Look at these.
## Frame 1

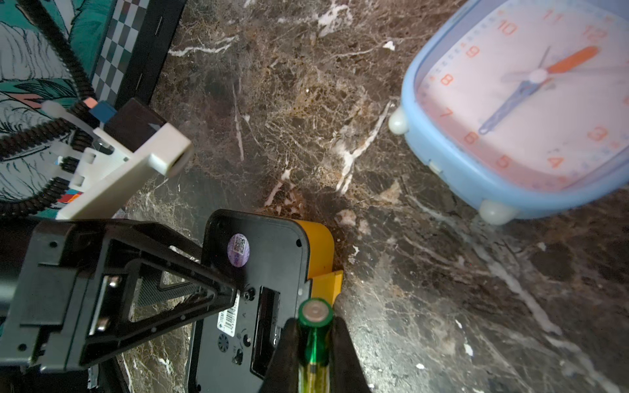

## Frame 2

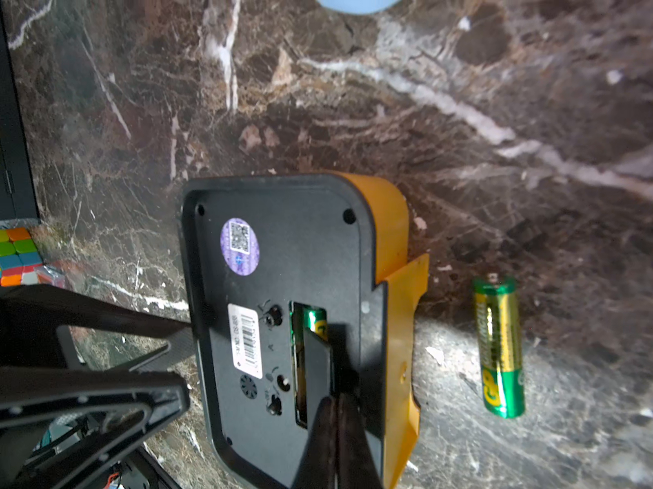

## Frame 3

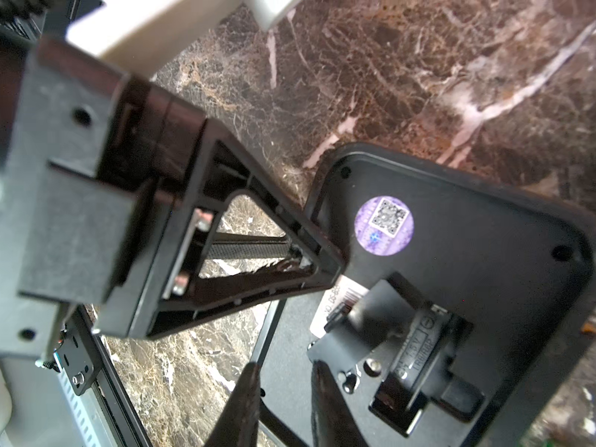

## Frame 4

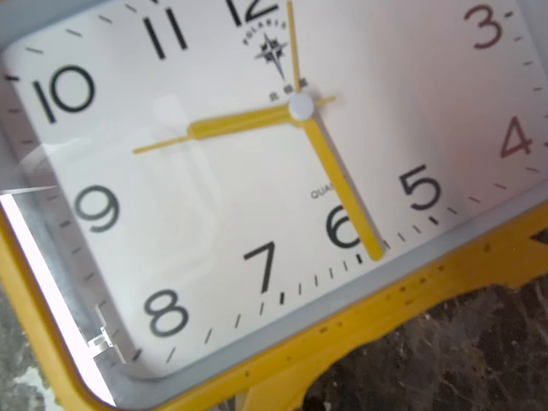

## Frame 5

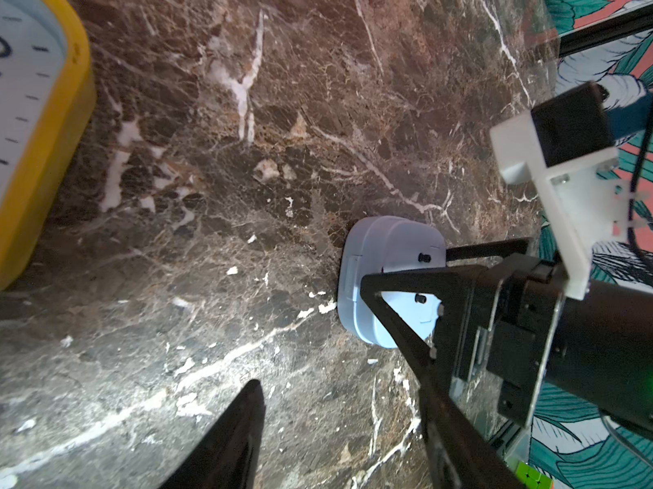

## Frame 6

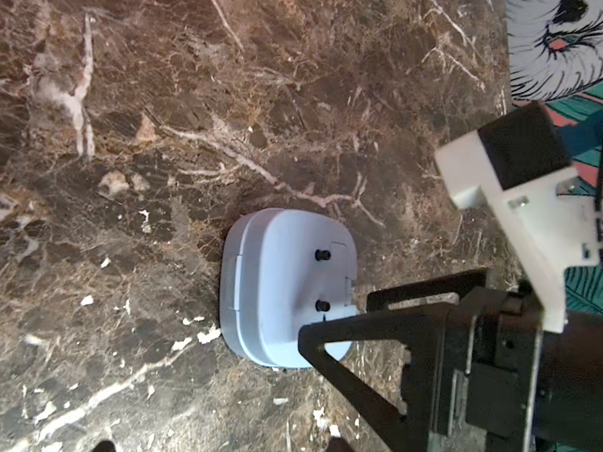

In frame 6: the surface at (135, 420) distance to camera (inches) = 7.2
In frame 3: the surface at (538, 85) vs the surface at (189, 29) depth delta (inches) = 1.3
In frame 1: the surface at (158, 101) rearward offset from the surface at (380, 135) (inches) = 6.3
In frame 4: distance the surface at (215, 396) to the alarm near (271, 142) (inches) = 2.2
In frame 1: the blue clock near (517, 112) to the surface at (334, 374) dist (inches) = 4.7
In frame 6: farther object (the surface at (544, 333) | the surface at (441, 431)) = surface at (544, 333)
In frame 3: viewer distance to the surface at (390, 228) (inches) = 4.2
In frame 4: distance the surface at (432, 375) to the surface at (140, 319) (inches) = 3.9
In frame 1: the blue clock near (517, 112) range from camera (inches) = 3.7
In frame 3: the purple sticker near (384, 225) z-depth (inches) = 4.2
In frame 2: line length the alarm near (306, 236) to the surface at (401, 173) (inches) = 1.9
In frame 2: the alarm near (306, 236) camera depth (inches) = 3.8
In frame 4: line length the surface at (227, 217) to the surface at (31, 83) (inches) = 2.1
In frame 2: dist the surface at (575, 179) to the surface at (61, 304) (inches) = 8.4
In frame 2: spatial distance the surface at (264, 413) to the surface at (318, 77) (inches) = 5.8
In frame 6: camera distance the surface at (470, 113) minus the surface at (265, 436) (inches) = 11.4
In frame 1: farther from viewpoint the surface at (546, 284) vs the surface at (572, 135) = surface at (546, 284)
